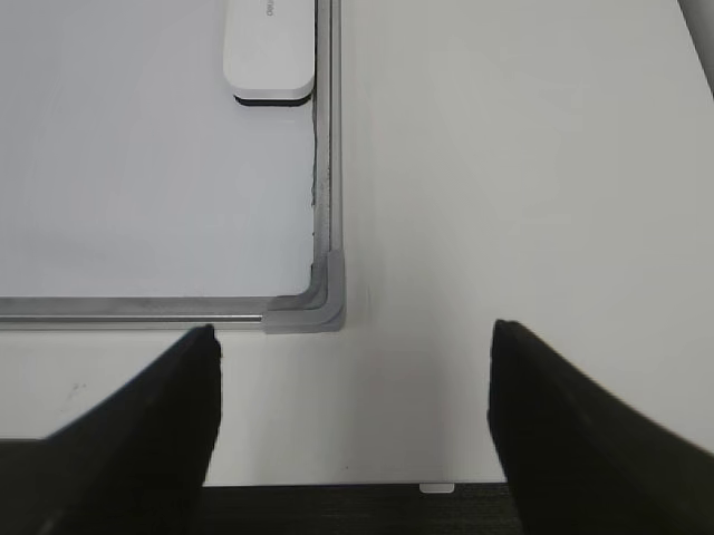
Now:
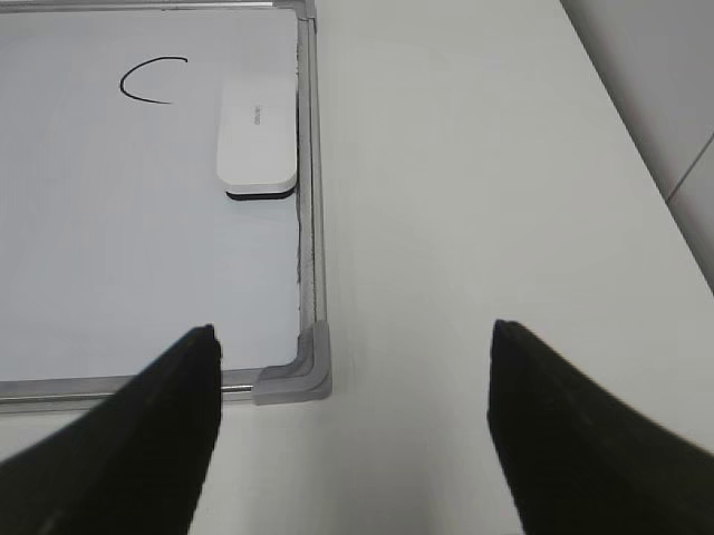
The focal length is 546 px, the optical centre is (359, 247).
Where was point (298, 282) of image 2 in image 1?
[313, 204]
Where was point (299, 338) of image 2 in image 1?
[312, 266]
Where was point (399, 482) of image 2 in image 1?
[412, 420]
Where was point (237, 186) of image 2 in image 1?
[246, 91]
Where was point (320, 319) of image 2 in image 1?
[335, 248]
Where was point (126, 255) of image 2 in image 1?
[125, 164]
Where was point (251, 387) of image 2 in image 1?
[260, 317]
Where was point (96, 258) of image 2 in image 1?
[93, 165]
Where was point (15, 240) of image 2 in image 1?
[3, 140]
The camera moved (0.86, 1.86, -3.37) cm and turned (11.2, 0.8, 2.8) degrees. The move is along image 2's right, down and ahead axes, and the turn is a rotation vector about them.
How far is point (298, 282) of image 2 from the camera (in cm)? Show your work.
Match in image 1: (313, 204)
Lens distortion: small
Without the rotation = (313, 204) rotated by (-11.2, -0.8, -2.8) degrees = (306, 314)
Shift in y = 314 - 282 = 32 px
Pixels from centre = 314 - 247 = 67 px
Depth = (focal length × move down - pixels from centre × move ahead) / shift = (546 × 1.86 - 67 × (-3.37)) / 32 = (1015.56 - (-225.79)) / 32 = 1241.35 / 32 = 38.8 cm
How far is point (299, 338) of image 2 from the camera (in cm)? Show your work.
Match in image 1: (312, 266)
Lens distortion: small
Without the rotation = (312, 266) rotated by (-11.2, -0.8, -2.8) degrees = (307, 378)
Shift in y = 378 - 338 = 40 px
Pixels from centre = 378 - 247 = 131 px
Depth = (focal length × move down - pixels from centre × move ahead) / shift = (546 × 1.86 - 131 × (-3.37)) / 40 = (1015.56 - (-441.47)) / 40 = 1457.03 / 40 = 36.4 cm
